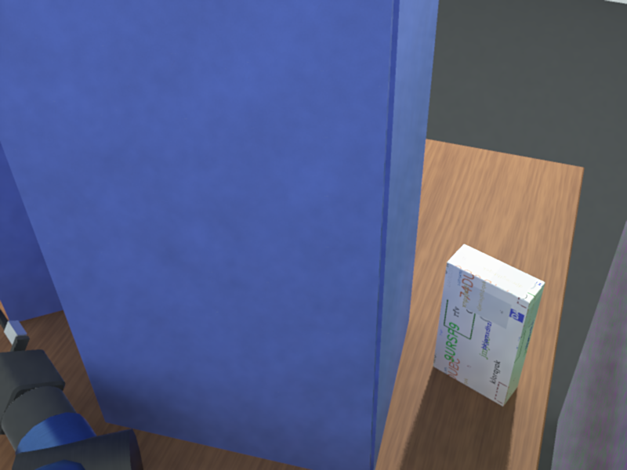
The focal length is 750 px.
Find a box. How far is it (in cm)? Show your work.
Position in the image: (486, 323)
Edge pixels: (440, 313), (530, 337)
Size in pixels = √((530 − 440)² + (337 − 313)²) = 93 px
Physical size ≈ 10.0 cm
Depth = focal length × physical size ÷ size in pixels = 750 × 10.0 ÷ 93 = 80.6 cm
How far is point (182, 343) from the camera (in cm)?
71.6
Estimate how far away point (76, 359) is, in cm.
93.0
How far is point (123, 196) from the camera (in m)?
0.601
